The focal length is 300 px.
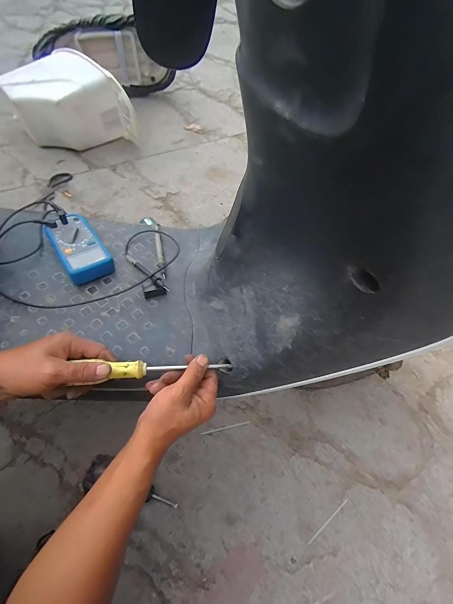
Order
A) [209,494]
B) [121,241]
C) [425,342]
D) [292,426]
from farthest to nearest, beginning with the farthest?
[292,426]
[209,494]
[121,241]
[425,342]

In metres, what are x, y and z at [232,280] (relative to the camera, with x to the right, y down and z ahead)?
(0.008, -0.030, 0.409)

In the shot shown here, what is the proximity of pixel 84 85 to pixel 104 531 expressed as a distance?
1300 mm

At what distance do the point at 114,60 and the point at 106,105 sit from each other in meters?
0.344

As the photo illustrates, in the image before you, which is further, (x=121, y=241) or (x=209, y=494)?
(x=209, y=494)

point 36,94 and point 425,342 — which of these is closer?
point 425,342

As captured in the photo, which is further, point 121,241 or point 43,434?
point 43,434

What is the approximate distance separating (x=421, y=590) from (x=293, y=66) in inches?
34.37

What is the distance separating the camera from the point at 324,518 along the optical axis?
0.626 metres

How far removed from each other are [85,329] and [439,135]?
17.78 inches

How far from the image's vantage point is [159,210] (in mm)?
1058

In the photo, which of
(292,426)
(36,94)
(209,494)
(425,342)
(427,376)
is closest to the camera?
(425,342)

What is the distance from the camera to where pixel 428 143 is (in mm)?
129

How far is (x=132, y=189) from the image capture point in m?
1.123

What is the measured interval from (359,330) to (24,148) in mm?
1512

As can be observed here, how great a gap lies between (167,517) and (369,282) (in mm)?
630

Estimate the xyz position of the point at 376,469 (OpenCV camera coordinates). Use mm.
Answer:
(346, 384, 684)

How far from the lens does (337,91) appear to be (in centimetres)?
14.8

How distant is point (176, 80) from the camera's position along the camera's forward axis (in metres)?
1.508

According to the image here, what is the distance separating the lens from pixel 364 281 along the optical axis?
232 millimetres

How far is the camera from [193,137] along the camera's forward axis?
4.337 feet

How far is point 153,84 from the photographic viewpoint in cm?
143.8

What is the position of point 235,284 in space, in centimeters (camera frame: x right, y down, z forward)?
(1.3, -2.3, 40.9)
